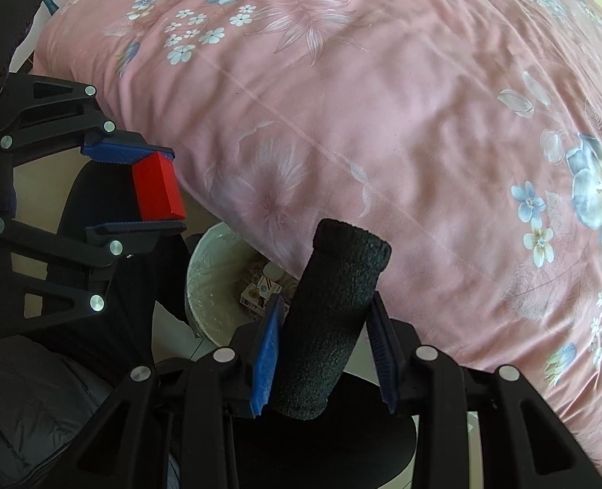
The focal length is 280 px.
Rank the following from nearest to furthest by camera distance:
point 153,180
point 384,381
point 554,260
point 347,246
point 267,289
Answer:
point 384,381
point 347,246
point 153,180
point 554,260
point 267,289

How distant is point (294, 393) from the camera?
0.335ft

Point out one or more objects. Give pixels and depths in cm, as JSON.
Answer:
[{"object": "bin", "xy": [203, 273], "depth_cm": 49.3}, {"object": "black foam tube", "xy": [332, 323], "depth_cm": 10.3}]

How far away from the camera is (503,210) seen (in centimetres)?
19.8

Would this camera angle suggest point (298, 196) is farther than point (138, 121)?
No

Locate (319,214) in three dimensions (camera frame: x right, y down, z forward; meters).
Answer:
(0.015, -0.023, 0.219)

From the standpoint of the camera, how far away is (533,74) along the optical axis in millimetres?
235

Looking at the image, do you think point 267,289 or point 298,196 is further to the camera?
point 267,289

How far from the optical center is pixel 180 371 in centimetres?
7.6

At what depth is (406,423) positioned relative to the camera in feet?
0.924

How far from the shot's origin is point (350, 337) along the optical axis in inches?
4.16

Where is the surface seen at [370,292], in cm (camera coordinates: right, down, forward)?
(2.7, 1.9, 10.7)

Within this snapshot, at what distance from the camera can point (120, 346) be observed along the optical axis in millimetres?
326

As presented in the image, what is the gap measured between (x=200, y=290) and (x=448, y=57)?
0.519 m

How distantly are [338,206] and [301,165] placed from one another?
0.044m

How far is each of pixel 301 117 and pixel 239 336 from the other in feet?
0.599

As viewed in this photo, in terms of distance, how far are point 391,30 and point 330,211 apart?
235mm

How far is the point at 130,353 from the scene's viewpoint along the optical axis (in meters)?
0.342
